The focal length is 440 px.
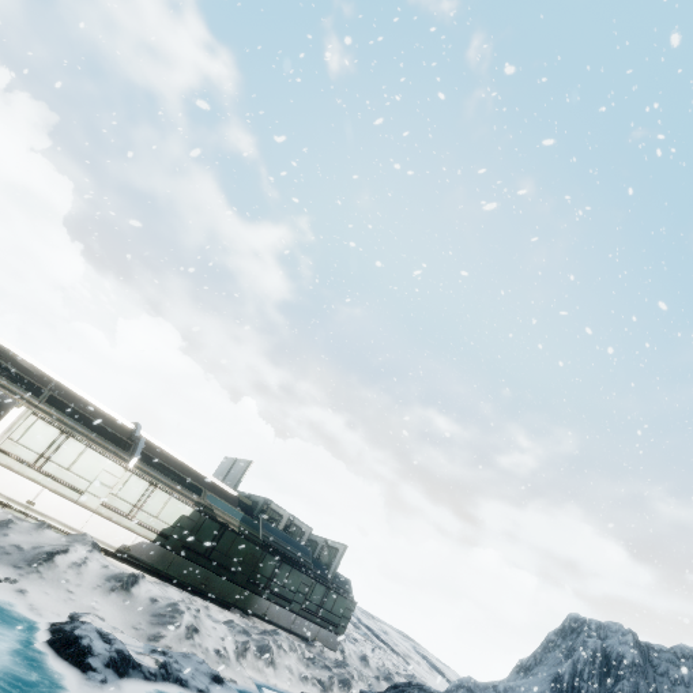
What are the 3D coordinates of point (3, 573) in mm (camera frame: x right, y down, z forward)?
(-7880, 5358, 10359)

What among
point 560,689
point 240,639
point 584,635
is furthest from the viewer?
point 584,635

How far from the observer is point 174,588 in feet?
55.6

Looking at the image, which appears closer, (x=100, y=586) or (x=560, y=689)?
(x=100, y=586)

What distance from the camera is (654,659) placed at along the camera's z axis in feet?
90.2

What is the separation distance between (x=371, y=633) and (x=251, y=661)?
1291 inches

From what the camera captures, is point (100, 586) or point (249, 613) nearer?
point (100, 586)

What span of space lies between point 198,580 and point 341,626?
8.93 meters

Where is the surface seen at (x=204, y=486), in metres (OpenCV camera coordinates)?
(-6.62, 6.84, 20.83)

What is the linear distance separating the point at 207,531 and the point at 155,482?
304 centimetres

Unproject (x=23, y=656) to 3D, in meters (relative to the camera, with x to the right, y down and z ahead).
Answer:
(-5.47, 5.37, 7.49)

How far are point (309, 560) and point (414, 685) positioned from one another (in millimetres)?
7866

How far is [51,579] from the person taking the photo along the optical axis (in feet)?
36.2

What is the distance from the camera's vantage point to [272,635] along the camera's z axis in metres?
15.8

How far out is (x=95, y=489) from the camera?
16.1 meters

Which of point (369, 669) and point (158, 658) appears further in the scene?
point (369, 669)

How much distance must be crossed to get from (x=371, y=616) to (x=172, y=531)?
4865cm

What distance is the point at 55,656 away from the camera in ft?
24.6

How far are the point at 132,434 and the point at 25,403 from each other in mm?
4630

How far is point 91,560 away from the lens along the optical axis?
507 inches

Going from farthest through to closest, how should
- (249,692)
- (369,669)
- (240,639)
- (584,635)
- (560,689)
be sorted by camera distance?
(584,635), (560,689), (369,669), (240,639), (249,692)

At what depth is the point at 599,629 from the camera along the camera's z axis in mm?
30526

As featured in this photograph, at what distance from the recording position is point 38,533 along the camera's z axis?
12.9m
